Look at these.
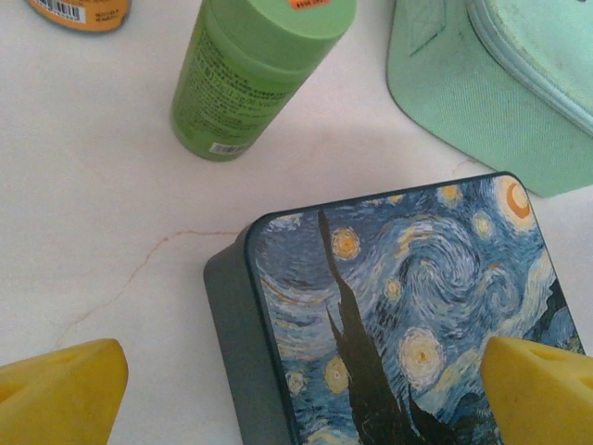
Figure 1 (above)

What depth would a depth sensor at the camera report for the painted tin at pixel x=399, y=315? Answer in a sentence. The painted tin at pixel x=399, y=315 is at a depth of 14.4 cm.
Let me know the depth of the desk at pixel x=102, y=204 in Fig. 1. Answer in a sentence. Seen from the camera, the desk at pixel x=102, y=204 in Fig. 1 lies at a depth of 17.3 cm.
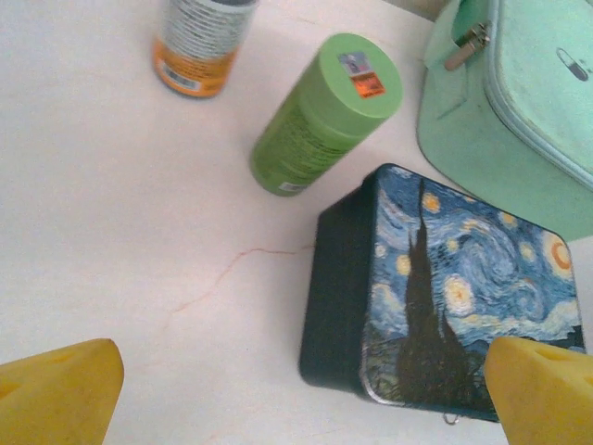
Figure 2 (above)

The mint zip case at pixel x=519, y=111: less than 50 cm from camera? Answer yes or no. yes
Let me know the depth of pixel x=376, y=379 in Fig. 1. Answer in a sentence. Pixel x=376, y=379 in Fig. 1 sits 13.2 cm from the camera.
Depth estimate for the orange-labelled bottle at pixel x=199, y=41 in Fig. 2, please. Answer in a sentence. Judging by eye, the orange-labelled bottle at pixel x=199, y=41 in Fig. 2 is 20.6 cm from the camera.
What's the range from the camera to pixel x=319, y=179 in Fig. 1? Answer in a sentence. Judging by eye, pixel x=319, y=179 in Fig. 1 is 23.4 cm from the camera.
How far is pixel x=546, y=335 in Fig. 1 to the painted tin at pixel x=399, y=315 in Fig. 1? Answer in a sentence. The painted tin at pixel x=399, y=315 in Fig. 1 lies at a distance from pixel x=546, y=335 in Fig. 1 of about 9.6 cm.
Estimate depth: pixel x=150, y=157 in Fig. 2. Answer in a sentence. Pixel x=150, y=157 in Fig. 2 has a depth from the camera of 23.0 cm.
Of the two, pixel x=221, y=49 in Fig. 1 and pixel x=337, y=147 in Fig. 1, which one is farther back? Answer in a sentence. When pixel x=221, y=49 in Fig. 1 and pixel x=337, y=147 in Fig. 1 are compared by camera distance, the farther is pixel x=337, y=147 in Fig. 1.
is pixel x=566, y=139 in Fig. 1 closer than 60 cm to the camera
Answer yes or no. yes
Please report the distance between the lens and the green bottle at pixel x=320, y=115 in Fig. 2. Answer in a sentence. Looking through the camera, the green bottle at pixel x=320, y=115 in Fig. 2 is about 18.0 cm away.
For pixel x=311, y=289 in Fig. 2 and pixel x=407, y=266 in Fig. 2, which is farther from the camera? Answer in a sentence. Looking at pixel x=311, y=289 in Fig. 2 and pixel x=407, y=266 in Fig. 2, the one further back is pixel x=311, y=289 in Fig. 2.
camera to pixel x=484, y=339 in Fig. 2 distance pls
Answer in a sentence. Pixel x=484, y=339 in Fig. 2 appears at a camera distance of 20.2 cm.
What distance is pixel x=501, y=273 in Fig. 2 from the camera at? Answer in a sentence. Pixel x=501, y=273 in Fig. 2 sits 22.3 cm from the camera.
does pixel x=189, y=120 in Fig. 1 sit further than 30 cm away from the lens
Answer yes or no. no
